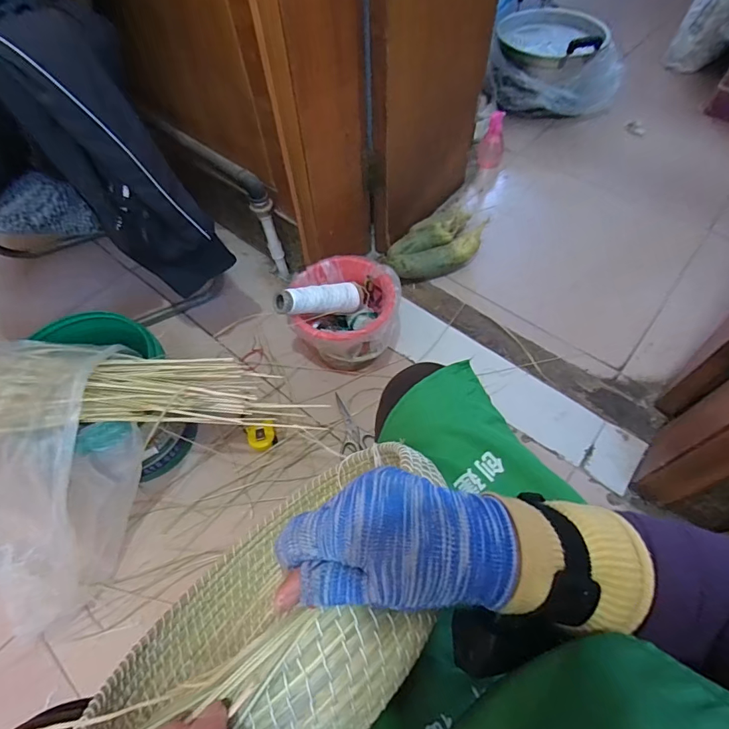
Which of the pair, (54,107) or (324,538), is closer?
(324,538)

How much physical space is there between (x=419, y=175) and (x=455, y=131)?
18.4 cm

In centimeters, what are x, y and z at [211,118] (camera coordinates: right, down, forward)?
(-33.0, -53.0, 92.6)

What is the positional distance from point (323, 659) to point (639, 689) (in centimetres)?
14.7

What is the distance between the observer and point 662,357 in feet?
3.405

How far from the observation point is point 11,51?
0.545 m

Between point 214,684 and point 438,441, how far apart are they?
303 mm

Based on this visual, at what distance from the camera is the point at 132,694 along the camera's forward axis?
1.315 feet

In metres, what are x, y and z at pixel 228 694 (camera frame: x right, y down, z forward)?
(-0.068, 0.165, 0.214)

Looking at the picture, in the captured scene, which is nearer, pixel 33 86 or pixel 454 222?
pixel 33 86

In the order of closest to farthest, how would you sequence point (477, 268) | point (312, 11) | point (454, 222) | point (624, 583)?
point (624, 583) < point (312, 11) < point (454, 222) < point (477, 268)

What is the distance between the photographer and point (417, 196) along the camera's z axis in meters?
1.166

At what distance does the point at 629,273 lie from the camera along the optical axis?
1.095 m

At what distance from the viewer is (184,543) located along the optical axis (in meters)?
0.824

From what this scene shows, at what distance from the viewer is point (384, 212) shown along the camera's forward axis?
3.554 feet

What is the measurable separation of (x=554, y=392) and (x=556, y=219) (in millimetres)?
554

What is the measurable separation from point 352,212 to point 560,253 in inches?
23.53

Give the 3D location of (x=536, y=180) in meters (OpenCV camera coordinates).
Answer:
(0.528, -0.565, 1.317)

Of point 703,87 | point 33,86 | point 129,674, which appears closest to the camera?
point 129,674

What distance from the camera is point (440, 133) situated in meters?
1.117

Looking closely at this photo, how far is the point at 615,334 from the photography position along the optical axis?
1.116m

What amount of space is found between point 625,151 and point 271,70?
1243mm
